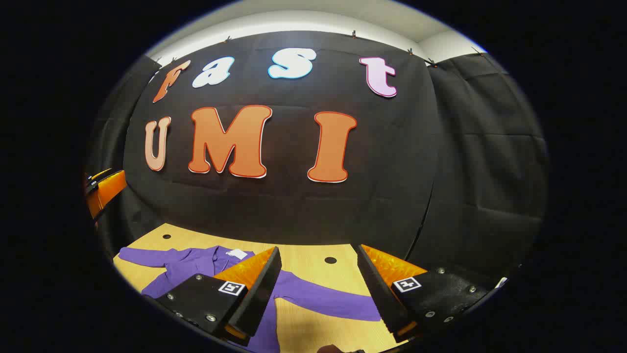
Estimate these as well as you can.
Between the white tag at (237, 253) and the spot at (404, 170), the distance is 840 mm.
Between the purple garment at (220, 266) and the wooden worktop at (313, 260), the distance is 396 mm.
Between the spot at (232, 260) and the spot at (421, 227), the distance is 952 mm.
Between the spot at (375, 128) and the spot at (388, 210), the distance is 428 mm.
Between the spot at (322, 202) and the spot at (245, 234), the distance is 406 mm.
Along the optical axis, the wooden worktop at (313, 260) is offset behind the purple garment at (220, 266) by 185 mm.
